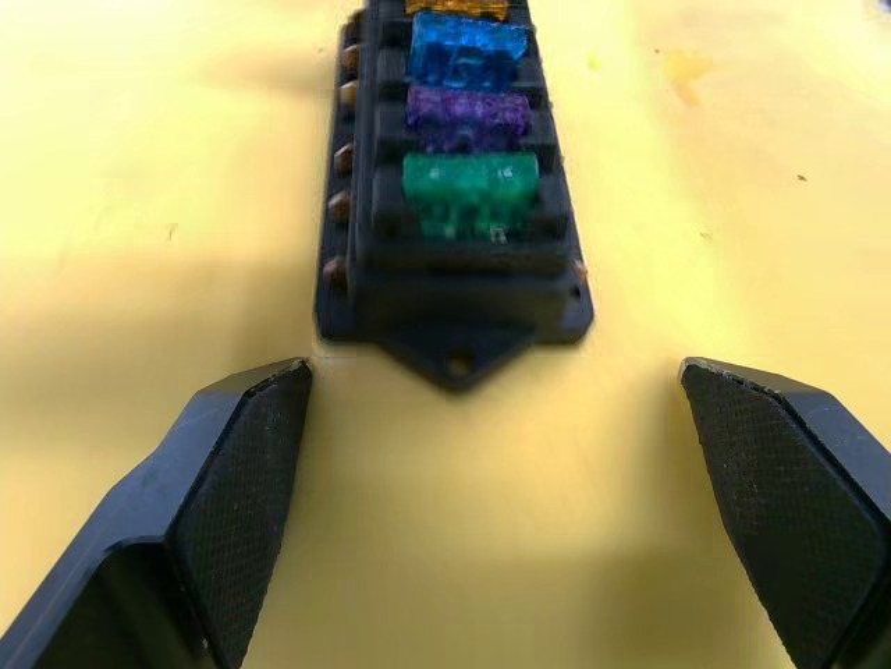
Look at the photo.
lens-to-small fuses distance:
8.8 centimeters
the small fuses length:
2.1 centimeters
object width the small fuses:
1.4 centimeters
